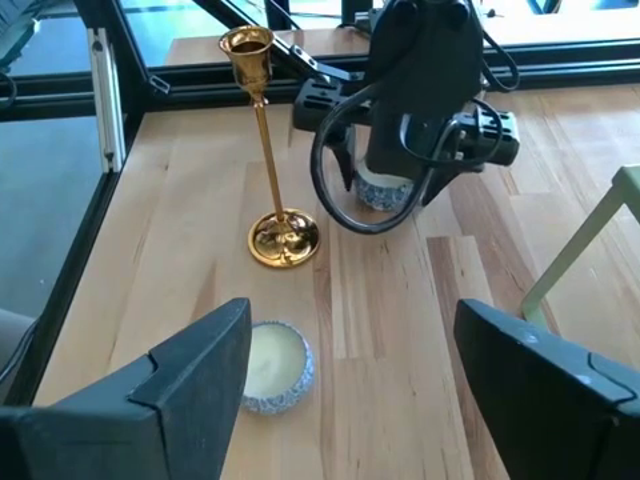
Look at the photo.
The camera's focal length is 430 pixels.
Relative to the gripper, how far over to the left or right is the gold candlestick holder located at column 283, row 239? Tell me briefly. -> Should be 0.045 meters to the left.
How far forward along the gripper's pointing direction does the gold candlestick holder sit relative to the gripper's fingertips? Tell me briefly. -> 0.269 meters in the pointing direction.
